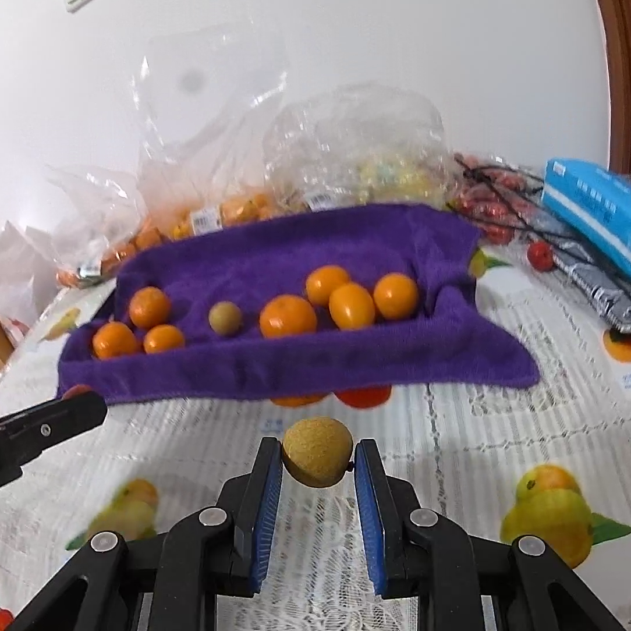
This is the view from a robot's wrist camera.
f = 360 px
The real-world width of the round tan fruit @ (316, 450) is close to 22 mm.
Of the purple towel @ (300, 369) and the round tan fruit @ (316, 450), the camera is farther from the purple towel.
